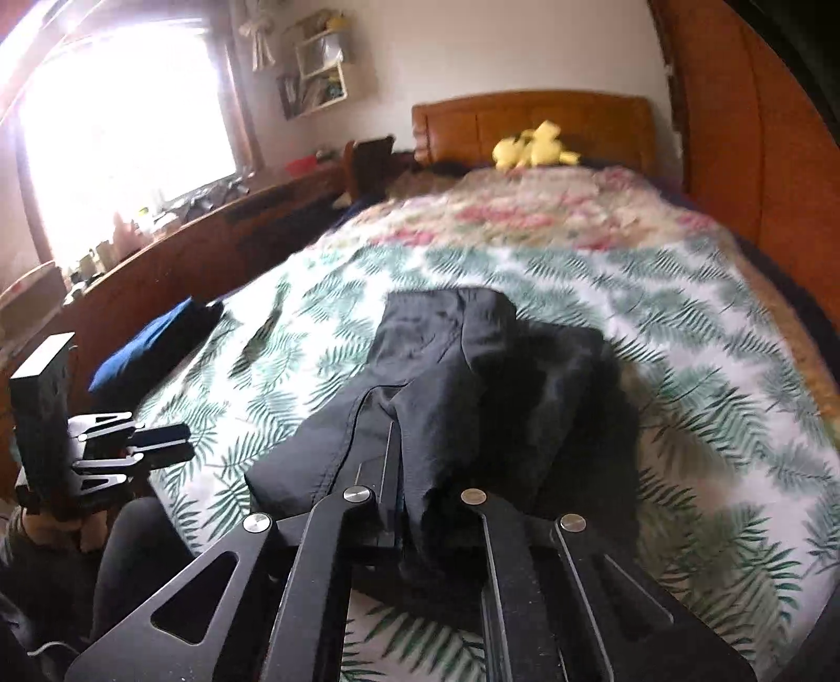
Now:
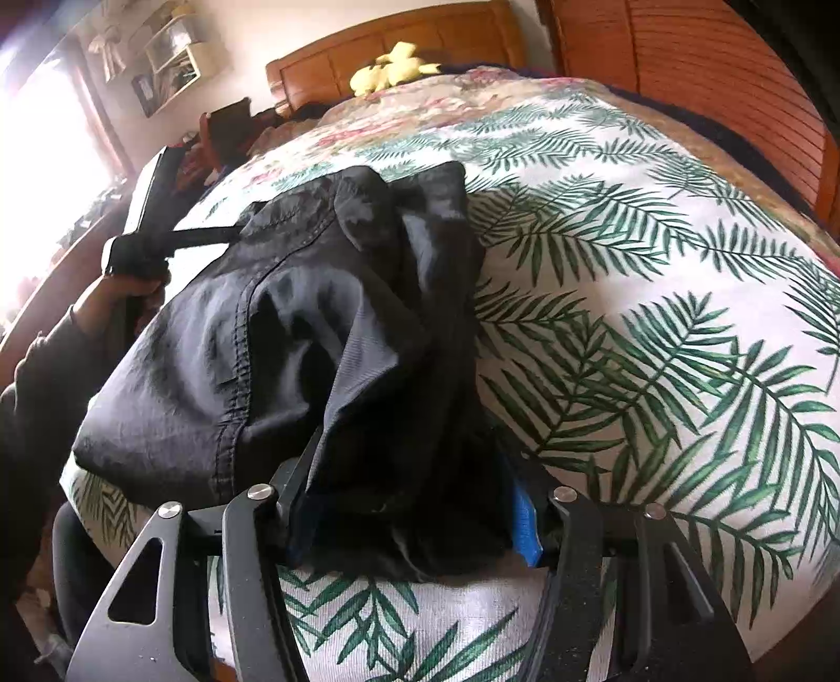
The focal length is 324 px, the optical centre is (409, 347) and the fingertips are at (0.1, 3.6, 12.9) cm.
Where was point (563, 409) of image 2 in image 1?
[666, 566]
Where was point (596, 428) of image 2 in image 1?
[678, 580]
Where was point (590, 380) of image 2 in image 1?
[684, 551]
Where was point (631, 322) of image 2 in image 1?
[714, 518]
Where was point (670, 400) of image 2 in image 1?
[718, 570]
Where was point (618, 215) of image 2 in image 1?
[729, 421]
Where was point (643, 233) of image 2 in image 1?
[740, 442]
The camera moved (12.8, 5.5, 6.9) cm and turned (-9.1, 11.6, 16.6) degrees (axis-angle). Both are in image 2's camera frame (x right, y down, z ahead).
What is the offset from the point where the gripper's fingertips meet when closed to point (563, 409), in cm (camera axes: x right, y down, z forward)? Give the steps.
Same point in image 1: (666, 566)
Lens distortion: too large to triangulate
Estimated depth: about 13.5 cm
Right of the camera: about 7.1 cm
Down from the camera: about 2.9 cm
Offset = (right, down, depth) - fingertips = (7.1, 2.9, 13.5) - (0.1, 3.6, 12.9) = (7.0, -0.7, 0.6) cm
Between the fingers? no
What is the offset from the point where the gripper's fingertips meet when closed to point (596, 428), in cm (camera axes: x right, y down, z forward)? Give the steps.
Same point in image 1: (678, 580)
Lens distortion: too large to triangulate
Estimated depth: about 12.2 cm
Right of the camera: about 8.2 cm
Down from the camera: about 3.6 cm
Offset = (right, down, depth) - fingertips = (8.2, 3.6, 12.2) - (0.1, 3.6, 12.9) = (8.1, 0.0, -0.7) cm
Between the fingers? no
